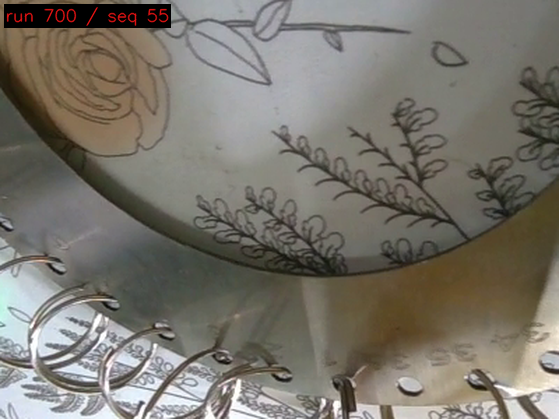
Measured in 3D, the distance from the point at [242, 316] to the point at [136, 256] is 2.1 centimeters.
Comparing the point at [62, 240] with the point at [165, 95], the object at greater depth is the point at [62, 240].
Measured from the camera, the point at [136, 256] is 9.6 centimeters away.
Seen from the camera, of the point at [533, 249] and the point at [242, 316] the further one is the point at [242, 316].
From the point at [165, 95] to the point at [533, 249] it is 5.3 centimeters.
